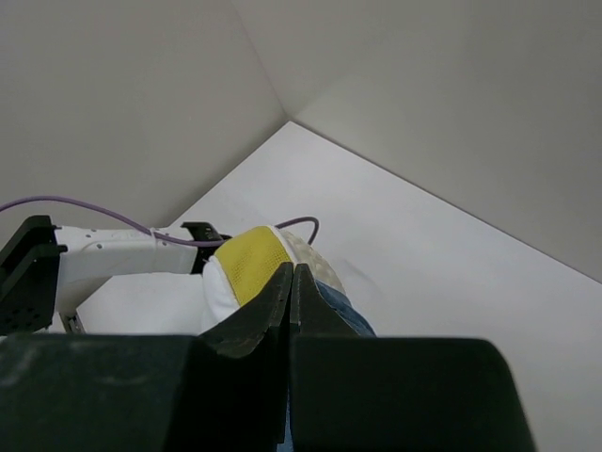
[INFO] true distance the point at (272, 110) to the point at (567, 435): 864 millimeters
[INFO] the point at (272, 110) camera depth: 964 millimeters
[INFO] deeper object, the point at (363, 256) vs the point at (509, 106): the point at (363, 256)
